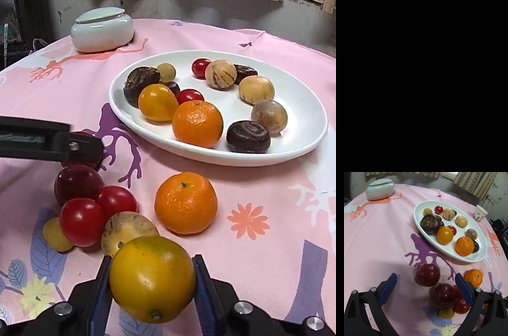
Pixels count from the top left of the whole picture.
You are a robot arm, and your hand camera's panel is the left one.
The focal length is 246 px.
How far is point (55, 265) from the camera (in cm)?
16.8
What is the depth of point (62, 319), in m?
0.070
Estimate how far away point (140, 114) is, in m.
0.254
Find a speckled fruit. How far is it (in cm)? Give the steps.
Position in the image: (128, 229)
Edges: (101, 241), (148, 219)
Span in pixels = √((148 − 101)² + (241 − 219)²) = 52 px
Actual span ≈ 3.3 cm
Distance = focal length × actual span ÷ span in pixels = 246 × 3.3 ÷ 52 = 15.6 cm
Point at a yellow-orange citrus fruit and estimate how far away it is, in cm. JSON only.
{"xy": [152, 279], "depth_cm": 9.1}
